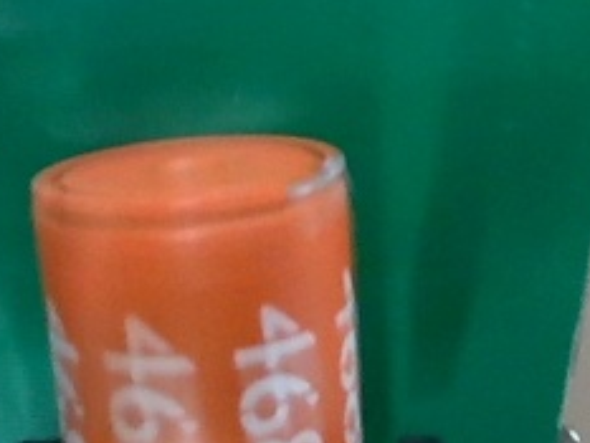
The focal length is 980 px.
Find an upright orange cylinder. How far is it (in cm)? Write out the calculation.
Pixel: (206, 413)
Opposite edges: (63, 436), (359, 420)
Apparent size = sqrt((359 - 63)^2 + (436 - 420)^2) = 296 px
Real size ≈ 4.0 cm
Distance = focal length * real size / apparent size = 980 * 4.0 / 296 = 13.2 cm
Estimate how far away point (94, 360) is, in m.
0.12
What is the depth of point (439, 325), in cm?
17.1
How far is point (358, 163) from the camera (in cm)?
16.4
